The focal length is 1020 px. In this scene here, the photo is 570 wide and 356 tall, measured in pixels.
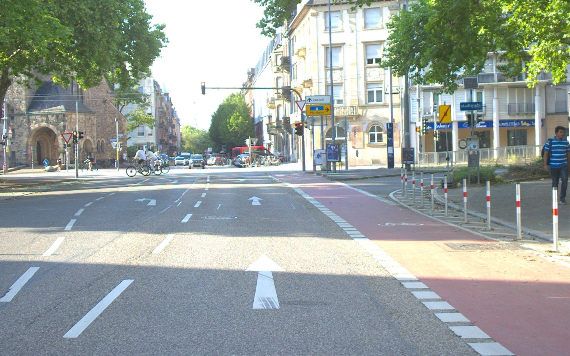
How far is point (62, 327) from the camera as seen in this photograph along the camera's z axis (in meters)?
8.59

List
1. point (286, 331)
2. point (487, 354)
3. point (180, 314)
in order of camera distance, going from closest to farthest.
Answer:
point (487, 354) < point (286, 331) < point (180, 314)

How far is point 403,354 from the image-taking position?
7531mm

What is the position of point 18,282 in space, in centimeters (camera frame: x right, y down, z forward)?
(-293, 119, 1125)

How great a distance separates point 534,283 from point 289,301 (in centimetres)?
308

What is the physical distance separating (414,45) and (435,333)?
4181 centimetres

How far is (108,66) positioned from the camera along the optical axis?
70873mm

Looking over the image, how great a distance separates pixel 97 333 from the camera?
830 cm

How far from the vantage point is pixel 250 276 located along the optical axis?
11943 mm

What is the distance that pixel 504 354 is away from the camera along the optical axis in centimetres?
751

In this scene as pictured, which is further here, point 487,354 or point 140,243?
point 140,243

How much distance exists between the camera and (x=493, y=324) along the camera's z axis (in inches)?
343

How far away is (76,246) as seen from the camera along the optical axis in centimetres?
1560

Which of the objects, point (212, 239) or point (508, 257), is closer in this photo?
point (508, 257)

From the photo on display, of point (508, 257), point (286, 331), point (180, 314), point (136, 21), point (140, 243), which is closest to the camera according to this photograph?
point (286, 331)

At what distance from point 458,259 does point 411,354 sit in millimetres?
6416

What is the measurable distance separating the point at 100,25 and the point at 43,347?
4560 centimetres

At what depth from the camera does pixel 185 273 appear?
12.3 metres

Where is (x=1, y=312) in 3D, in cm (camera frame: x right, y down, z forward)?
(-257, 126, 930)

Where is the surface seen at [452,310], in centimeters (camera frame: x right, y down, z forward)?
(158, 126, 949)

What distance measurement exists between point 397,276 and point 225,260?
8.83 feet

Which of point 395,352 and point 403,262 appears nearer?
point 395,352

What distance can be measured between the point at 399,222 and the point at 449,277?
340 inches
